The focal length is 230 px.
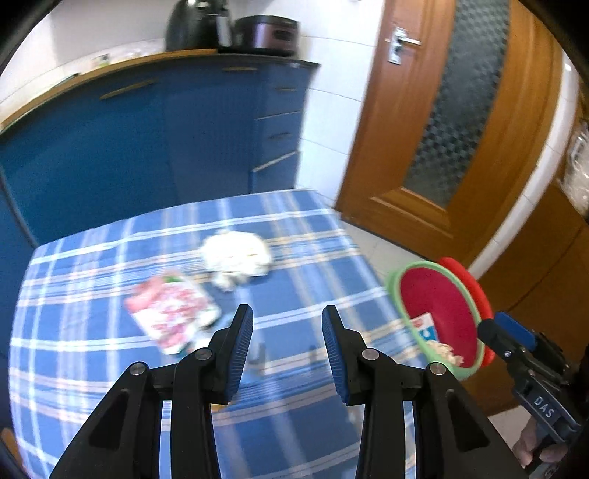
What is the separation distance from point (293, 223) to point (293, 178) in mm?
1052

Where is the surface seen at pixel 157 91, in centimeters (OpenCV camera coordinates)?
(-33.2, -40.5, 39.5)

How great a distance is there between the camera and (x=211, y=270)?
225 mm

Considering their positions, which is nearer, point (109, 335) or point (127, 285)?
point (109, 335)

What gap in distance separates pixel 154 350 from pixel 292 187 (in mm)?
1269

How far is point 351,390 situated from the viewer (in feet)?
0.21

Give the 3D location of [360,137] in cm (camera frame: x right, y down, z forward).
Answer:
(32.3, -52.1, 90.6)

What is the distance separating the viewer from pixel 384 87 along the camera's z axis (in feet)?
2.24

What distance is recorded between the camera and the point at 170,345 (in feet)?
0.55

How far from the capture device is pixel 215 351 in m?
0.08

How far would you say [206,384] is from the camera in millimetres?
65

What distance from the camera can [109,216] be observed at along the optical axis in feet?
1.53

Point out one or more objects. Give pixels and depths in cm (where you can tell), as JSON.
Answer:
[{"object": "crumpled white tissue", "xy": [236, 256], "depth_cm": 22.1}, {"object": "red-and-white wrapper", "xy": [171, 313], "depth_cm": 17.8}, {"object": "blue plaid table", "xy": [317, 265], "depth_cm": 27.5}, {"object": "brown cabinet", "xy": [545, 258]}]

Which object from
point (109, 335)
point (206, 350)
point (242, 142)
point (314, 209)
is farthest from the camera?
point (242, 142)

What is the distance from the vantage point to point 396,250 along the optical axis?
1.13 m

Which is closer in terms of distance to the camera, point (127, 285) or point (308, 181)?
point (127, 285)

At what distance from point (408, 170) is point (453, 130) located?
29.7 centimetres

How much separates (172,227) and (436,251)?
3.950ft
